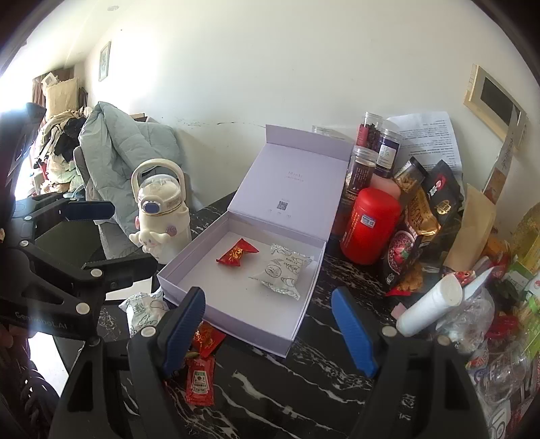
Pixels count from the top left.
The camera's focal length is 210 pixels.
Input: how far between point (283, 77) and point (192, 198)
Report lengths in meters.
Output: 0.755
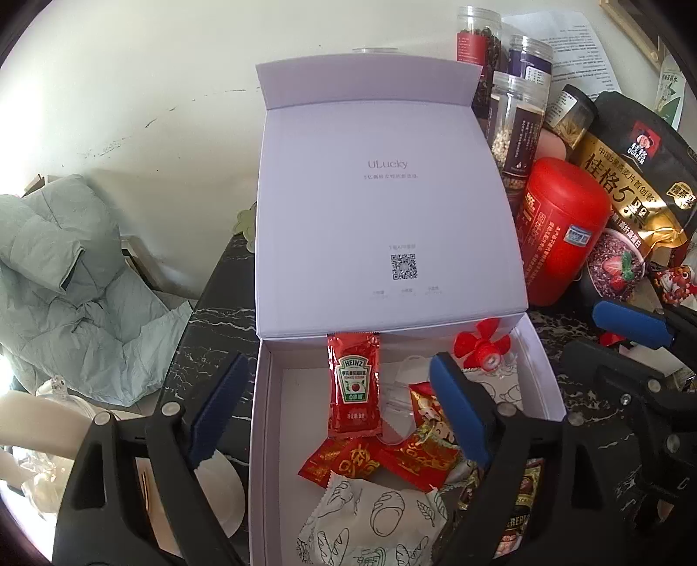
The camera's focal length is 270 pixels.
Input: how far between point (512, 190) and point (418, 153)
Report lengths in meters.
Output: 0.110
